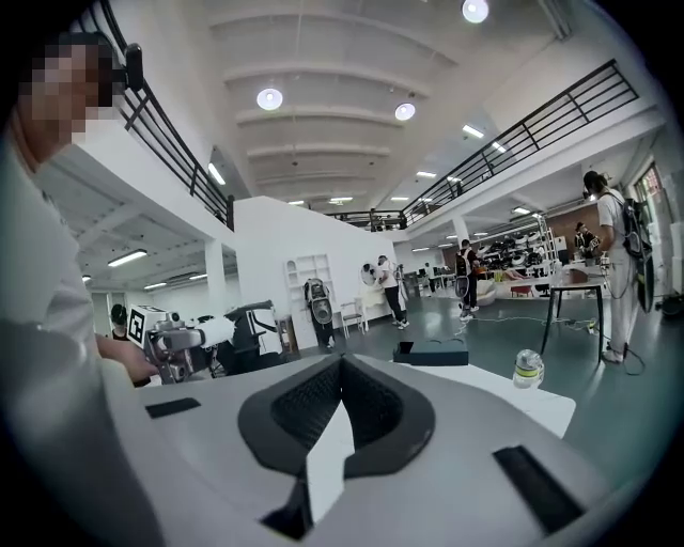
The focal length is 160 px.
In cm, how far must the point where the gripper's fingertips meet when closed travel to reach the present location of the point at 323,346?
312.4

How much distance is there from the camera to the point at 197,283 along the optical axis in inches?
191.31

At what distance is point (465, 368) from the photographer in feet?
1.596

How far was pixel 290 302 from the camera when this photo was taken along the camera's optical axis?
3.385 metres

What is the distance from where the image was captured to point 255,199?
136.42 inches

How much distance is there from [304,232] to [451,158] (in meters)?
7.250

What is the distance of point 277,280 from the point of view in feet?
11.083

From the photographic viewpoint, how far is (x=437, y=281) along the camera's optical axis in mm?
8004

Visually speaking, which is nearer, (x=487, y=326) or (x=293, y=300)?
(x=487, y=326)

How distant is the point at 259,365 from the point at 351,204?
29.544 feet

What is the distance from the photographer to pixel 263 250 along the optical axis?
3.401m

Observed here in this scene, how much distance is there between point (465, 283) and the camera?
9.634 ft

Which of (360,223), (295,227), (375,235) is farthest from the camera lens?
(360,223)

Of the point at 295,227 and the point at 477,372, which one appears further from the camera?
the point at 295,227

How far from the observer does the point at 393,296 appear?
3.281 metres

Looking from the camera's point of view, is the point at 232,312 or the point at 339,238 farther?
the point at 339,238

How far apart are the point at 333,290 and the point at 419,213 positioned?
4.689 m

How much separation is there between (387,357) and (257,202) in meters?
4.215

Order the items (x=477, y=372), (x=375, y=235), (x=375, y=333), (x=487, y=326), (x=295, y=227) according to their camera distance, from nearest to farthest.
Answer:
(x=477, y=372), (x=487, y=326), (x=375, y=333), (x=295, y=227), (x=375, y=235)

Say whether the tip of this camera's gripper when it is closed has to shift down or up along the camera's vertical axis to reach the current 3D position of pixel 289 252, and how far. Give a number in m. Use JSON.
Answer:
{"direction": "up", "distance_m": 0.570}

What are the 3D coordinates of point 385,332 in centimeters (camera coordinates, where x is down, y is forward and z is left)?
(113.2, 304.5, -84.6)

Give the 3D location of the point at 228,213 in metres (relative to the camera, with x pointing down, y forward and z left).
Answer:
(-1.519, 3.301, 2.769)

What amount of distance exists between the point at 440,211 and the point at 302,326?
4746 mm

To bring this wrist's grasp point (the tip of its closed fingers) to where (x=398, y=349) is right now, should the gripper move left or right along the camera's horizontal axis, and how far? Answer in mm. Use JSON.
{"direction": "right", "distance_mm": 283}

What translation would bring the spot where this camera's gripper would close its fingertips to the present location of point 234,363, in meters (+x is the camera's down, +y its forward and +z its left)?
(0.780, 1.144, 1.011)

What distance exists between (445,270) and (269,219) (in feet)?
28.386

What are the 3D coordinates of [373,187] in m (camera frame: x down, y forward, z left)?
(-4.561, 7.665, -1.601)
